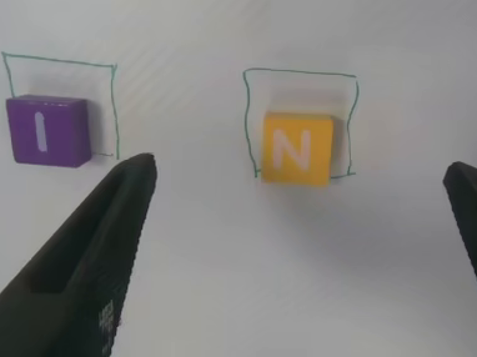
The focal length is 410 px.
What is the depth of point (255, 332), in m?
0.23
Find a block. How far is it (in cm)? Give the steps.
Pixel: (48, 120)
Endpoints: (49, 96), (49, 165)
Size in pixels = 165 − 96 = 69 px
Real size ≈ 3.0 cm
Depth = focal length × real size ÷ size in pixels = 410 × 3.0 ÷ 69 = 17.8 cm
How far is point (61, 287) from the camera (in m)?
0.08
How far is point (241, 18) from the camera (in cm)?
17.1
